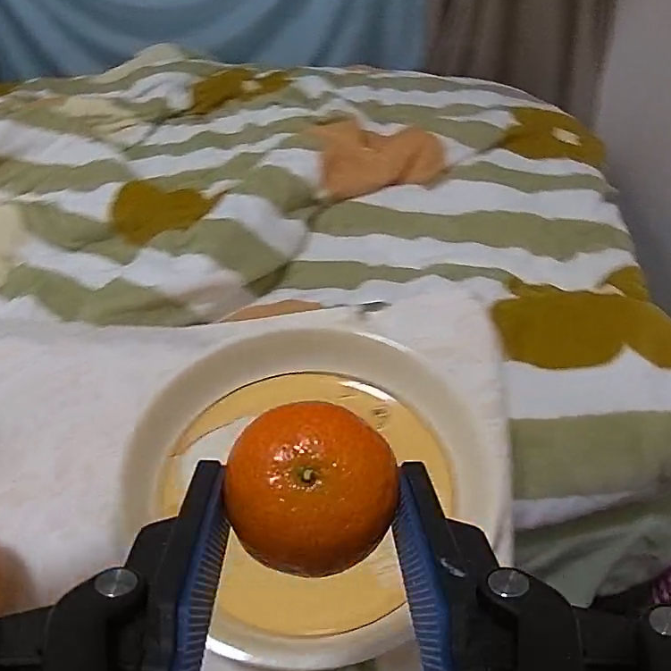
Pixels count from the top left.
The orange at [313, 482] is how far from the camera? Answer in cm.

approximately 10.3 cm

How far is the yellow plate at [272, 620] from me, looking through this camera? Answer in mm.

approximately 241 mm

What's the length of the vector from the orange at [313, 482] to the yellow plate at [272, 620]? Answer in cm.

approximately 17.6 cm

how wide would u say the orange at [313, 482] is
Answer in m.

approximately 0.035 m

